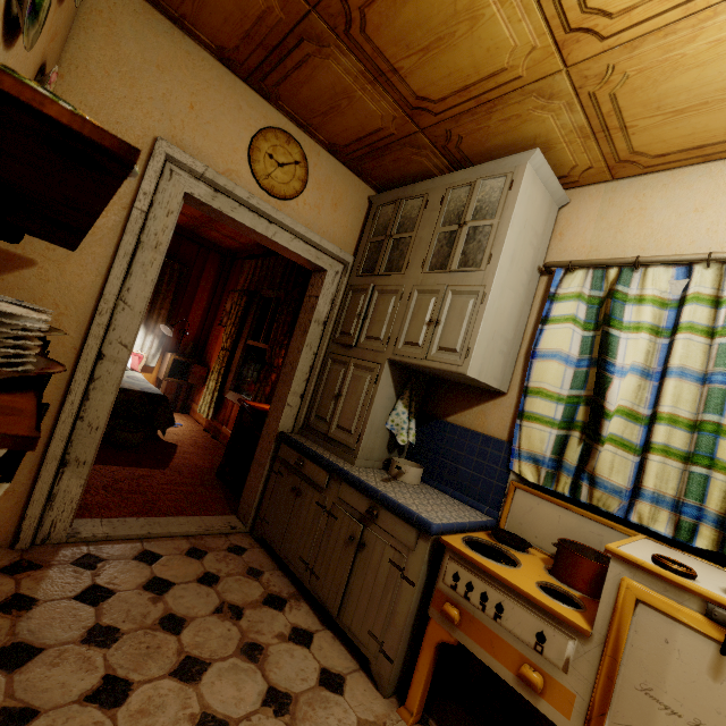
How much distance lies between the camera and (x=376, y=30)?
5.54 ft

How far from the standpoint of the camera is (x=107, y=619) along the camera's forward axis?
1.62 m

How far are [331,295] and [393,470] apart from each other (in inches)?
56.7

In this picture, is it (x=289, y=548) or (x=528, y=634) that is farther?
(x=289, y=548)

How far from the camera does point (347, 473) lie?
2.14 m

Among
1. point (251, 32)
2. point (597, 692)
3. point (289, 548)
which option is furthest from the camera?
point (289, 548)

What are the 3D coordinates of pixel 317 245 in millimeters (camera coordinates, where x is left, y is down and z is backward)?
(349, -893, -2760)

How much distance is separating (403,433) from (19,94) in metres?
2.26

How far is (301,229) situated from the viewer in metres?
2.63

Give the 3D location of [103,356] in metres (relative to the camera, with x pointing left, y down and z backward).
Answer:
(1.44, -0.03, -2.02)

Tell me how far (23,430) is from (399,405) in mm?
2161

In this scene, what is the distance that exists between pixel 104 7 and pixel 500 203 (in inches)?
88.8

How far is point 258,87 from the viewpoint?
7.50 feet

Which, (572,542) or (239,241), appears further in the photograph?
(239,241)

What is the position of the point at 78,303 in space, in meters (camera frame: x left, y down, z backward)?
(1.50, -0.31, -1.92)

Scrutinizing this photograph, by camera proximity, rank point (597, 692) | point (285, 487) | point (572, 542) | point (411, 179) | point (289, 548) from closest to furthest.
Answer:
point (597, 692) < point (572, 542) < point (289, 548) < point (285, 487) < point (411, 179)

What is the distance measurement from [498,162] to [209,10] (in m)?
1.73

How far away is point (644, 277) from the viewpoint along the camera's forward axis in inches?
72.7

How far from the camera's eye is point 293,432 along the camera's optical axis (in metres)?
2.89

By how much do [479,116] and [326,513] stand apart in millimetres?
2445

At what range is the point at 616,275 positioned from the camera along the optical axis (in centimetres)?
193

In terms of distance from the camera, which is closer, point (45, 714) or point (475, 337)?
point (45, 714)

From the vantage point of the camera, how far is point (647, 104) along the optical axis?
1652 mm
